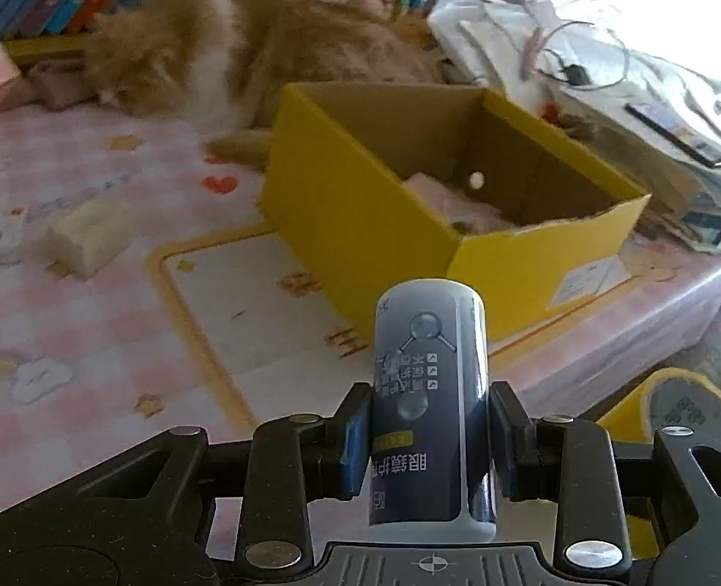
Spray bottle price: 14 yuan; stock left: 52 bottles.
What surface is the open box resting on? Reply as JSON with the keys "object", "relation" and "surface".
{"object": "open box", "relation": "on", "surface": "pink and white checked tablecloth"}
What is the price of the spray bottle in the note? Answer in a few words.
14 yuan
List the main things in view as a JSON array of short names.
["yellow cardboard box", "ginger and white cat", "bottle with a dark label", "black gripper", "cream block", "checked tablecloth", "stack of papers", "roll of yellow tape"]
What's the z-distance of the ginger cat at pixel <229, 50> from the camera, in millimeters?
Approx. 561 mm.
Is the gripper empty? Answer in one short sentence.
No, the gripper is holding something.
